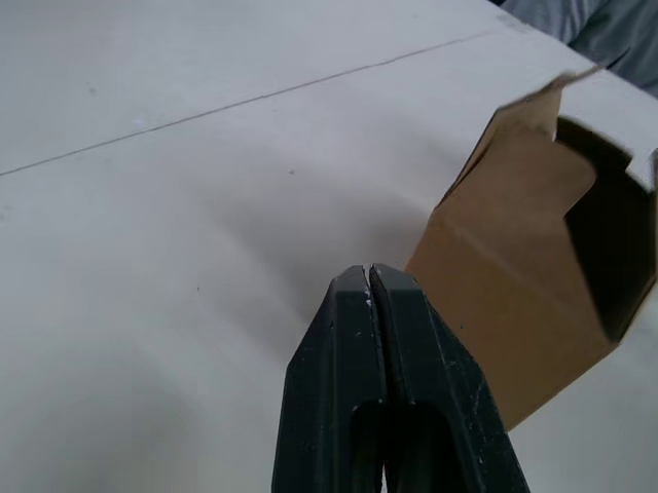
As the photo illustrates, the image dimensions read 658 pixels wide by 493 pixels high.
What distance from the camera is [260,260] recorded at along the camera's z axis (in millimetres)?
183

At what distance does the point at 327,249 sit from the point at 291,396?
139mm

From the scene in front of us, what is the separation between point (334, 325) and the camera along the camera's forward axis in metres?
0.07

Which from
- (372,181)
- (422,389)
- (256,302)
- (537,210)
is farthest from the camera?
(372,181)

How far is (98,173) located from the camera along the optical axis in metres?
0.20

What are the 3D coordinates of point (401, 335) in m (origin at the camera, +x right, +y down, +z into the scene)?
(0.011, 0.015, 0.066)

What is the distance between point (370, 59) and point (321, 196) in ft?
0.61

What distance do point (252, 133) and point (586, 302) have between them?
0.20 meters

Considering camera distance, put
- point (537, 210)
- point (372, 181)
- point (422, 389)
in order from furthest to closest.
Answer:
point (372, 181), point (537, 210), point (422, 389)

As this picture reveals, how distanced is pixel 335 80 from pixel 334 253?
173mm

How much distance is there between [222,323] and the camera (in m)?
0.16

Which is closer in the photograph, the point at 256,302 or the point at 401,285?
the point at 401,285

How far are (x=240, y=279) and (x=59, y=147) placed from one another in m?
0.12

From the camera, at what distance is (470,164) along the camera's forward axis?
129 millimetres

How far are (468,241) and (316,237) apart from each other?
91mm

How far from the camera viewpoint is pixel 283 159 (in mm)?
236

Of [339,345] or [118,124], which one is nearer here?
[339,345]

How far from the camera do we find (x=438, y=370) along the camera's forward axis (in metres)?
0.06

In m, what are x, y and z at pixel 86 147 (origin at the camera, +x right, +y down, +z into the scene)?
(-0.125, -0.049, 0.207)

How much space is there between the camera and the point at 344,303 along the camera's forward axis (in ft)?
0.23

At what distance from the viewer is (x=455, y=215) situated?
12.6 cm

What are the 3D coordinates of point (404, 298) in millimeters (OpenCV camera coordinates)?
(13, 10, 73)

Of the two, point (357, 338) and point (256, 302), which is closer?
point (357, 338)
